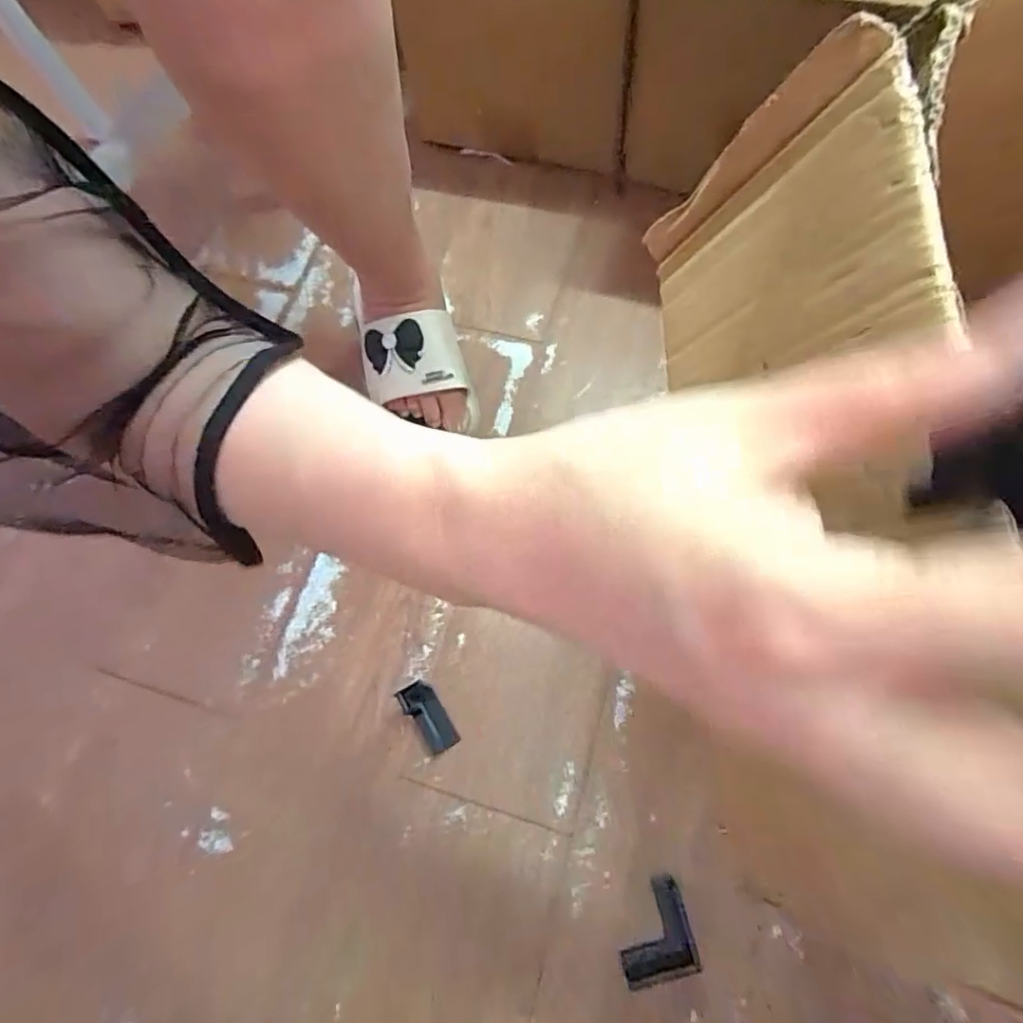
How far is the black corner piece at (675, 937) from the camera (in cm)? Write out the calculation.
Edge pixels: (654, 875), (683, 977)
True span ≈ 7.9 cm
Span in pixels = √((683 − 654)² + (977 − 875)²) = 106 px
Focal length ≈ 570 px
Depth = focal length × true span ÷ span in pixels = 570 × 7.9 ÷ 106 = 42.5 cm
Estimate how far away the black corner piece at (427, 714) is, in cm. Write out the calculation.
Edge pixels: (408, 684), (448, 750)
True span ≈ 6.7 cm
Span in pixels = √((448 − 408)² + (750 − 684)²) = 77 px
Depth = focal length × true span ÷ span in pixels = 570 × 6.7 ÷ 77 = 49.6 cm
